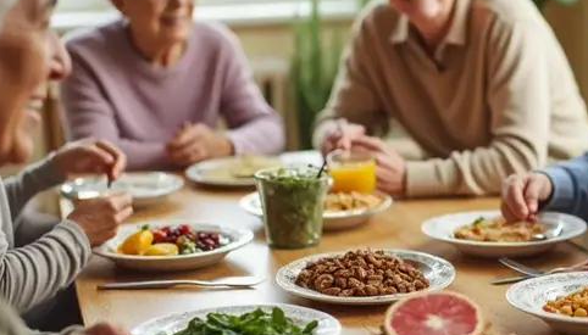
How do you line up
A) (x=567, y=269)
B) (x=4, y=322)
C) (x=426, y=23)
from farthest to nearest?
(x=426, y=23)
(x=567, y=269)
(x=4, y=322)

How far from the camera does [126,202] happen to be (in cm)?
245

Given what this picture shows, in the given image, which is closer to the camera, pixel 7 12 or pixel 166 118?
pixel 7 12

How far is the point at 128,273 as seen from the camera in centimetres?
233

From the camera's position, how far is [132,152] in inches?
134

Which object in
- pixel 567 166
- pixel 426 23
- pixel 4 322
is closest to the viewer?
pixel 4 322

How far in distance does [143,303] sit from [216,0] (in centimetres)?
282

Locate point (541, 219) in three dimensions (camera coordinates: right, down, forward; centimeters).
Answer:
(45, 10, 248)

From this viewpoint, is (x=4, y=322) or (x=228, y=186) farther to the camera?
(x=228, y=186)

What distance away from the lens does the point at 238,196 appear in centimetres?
294

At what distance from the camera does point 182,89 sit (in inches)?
146

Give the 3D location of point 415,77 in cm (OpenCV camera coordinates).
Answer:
(30, -22, 336)

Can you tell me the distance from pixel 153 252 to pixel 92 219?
0.14m

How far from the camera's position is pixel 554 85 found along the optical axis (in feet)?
11.0

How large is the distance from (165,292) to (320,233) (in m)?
0.36

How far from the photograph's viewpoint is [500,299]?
81.6 inches

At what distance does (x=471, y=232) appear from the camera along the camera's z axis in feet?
7.87

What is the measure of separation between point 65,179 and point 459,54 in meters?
1.03

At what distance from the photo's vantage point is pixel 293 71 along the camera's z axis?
14.9ft

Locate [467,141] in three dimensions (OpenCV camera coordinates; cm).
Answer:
(41, -6, 326)

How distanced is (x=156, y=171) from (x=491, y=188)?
894 mm

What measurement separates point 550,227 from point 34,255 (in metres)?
0.89

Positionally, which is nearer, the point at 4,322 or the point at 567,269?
the point at 4,322
